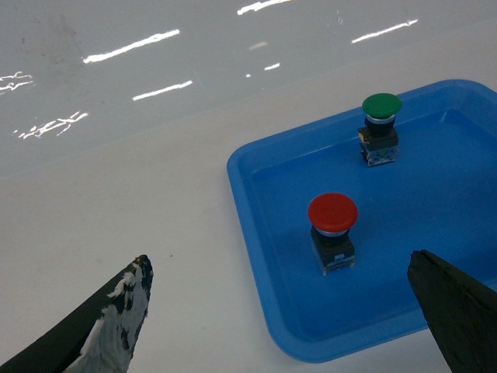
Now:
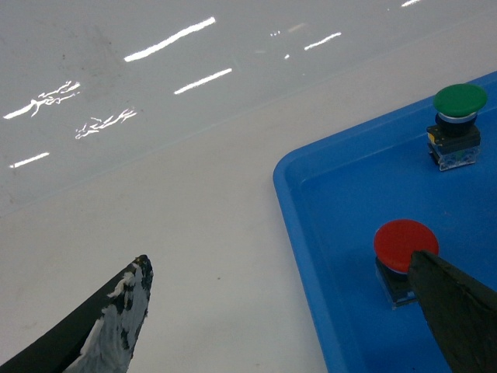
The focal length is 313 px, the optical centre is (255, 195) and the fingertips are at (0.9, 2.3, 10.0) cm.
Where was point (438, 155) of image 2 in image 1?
[367, 152]
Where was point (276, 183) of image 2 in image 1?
[230, 171]
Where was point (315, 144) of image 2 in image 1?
[266, 140]
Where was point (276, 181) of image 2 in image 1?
[230, 170]
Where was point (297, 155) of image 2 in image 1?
[249, 148]
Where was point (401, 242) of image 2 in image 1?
[329, 209]
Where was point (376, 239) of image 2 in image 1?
[310, 208]
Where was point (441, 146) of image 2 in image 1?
[368, 144]
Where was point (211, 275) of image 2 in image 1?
[164, 253]
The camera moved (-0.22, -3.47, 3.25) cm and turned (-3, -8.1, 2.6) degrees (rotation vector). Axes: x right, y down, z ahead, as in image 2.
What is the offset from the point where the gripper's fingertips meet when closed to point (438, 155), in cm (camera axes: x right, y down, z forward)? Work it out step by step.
In image 1: (367, 152)
Lens distortion: small
With the camera's turn undone = (367, 152) rotated by (3, 8.1, -2.6) degrees = (419, 125)
Disparity in y = 125 − 155 = -30 px
Pixels from centre = 125 − 195 = -70 px
Depth = (focal length × move down − pixels from centre × move ahead) ÷ disparity = (313 × (-3.47) − (-70) × 3.25) ÷ (-30) = (-1086.11 − (-227.5)) ÷ (-30) = -858.61 ÷ (-30) = 28.6 cm
Right of the camera = (x − centre x) × depth ÷ focal length = (438 − 255) × 28.6 ÷ 313 = 16.7 cm
Down from the camera = (y − centre y) × depth ÷ focal length = (155 − 195) × 28.6 ÷ 313 = -3.7 cm
Offset = (right, down, depth) − fingertips = (16.7, -3.7, 28.6) − (0.9, 2.3, 10.0) = (15.8, -6.0, 18.6) cm
Between the fingers? no
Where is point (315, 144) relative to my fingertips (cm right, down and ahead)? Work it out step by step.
In image 1: (266, 140)
Lens distortion: small
With the camera's turn undone = (266, 140) rotated by (3, 8.1, -2.6) degrees = (308, 120)
Disparity in y = 120 − 144 = -24 px
Pixels from centre = 120 − 195 = -75 px
Depth = (focal length × move down − pixels from centre × move ahead) ÷ disparity = (313 × (-3.47) − (-75) × 3.25) ÷ (-24) = (-1086.11 − (-243.75)) ÷ (-24) = -842.36 ÷ (-24) = 35.1 cm
Right of the camera = (x − centre x) × depth ÷ focal length = (315 − 255) × 35.1 ÷ 313 = 6.7 cm
Down from the camera = (y − centre y) × depth ÷ focal length = (144 − 195) × 35.1 ÷ 313 = -5.7 cm
Offset = (right, down, depth) − fingertips = (6.7, -5.7, 35.1) − (0.9, 2.3, 10.0) = (5.8, -8.0, 25.1) cm
Between the fingers? no
